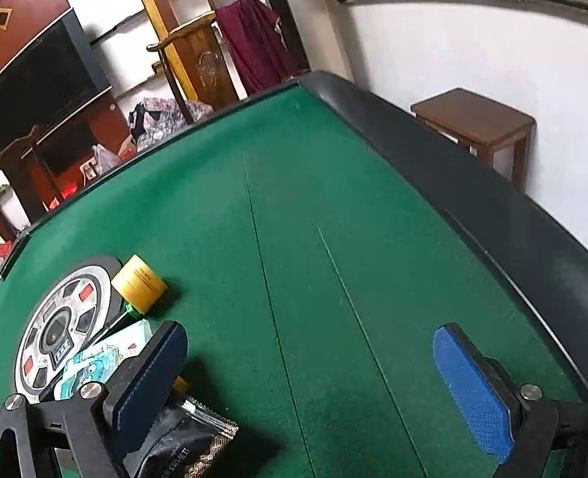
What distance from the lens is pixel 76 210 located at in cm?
52.8

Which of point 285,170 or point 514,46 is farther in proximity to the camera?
point 514,46

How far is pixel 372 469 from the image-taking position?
0.372 ft

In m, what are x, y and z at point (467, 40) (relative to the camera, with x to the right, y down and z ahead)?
(0.589, -0.682, 0.805)

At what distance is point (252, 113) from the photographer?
20.01 inches

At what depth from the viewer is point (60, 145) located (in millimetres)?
1799

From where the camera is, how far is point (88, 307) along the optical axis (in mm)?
276

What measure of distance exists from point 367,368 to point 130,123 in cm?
209.6

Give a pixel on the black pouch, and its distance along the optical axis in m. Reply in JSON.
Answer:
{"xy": [180, 451], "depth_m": 0.113}

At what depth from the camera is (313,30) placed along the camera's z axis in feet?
4.96

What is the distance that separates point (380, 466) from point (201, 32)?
127.6cm

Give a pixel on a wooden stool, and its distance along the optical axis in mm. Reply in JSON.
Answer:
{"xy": [479, 121], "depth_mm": 756}

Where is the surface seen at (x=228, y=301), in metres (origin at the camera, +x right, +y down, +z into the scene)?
(-0.047, 0.045, 0.222)

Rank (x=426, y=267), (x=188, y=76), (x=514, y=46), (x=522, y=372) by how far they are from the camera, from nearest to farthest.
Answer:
(x=522, y=372)
(x=426, y=267)
(x=514, y=46)
(x=188, y=76)

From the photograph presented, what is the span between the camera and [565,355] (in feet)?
0.34

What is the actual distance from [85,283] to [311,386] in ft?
0.99

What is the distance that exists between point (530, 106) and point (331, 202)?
87.8cm

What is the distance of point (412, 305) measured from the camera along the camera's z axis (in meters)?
0.17

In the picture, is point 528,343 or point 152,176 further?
point 152,176
